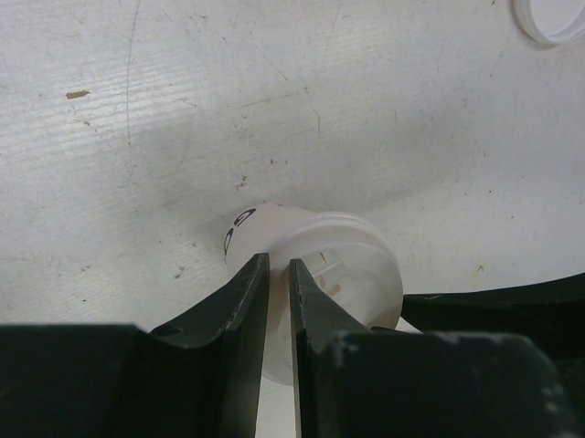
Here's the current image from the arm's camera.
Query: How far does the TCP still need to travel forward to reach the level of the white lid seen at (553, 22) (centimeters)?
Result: 25.0 centimeters.
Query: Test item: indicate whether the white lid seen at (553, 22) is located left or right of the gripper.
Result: Should be right.
